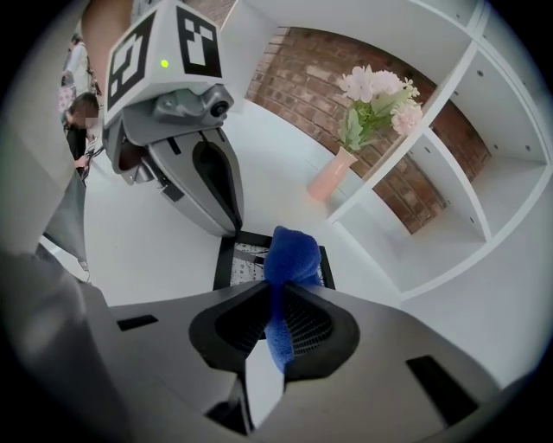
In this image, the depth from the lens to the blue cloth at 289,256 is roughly 11.6 cm.
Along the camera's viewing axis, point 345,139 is 22.1 cm out.
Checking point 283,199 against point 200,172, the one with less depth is point 200,172.
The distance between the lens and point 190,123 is 7.8 cm.
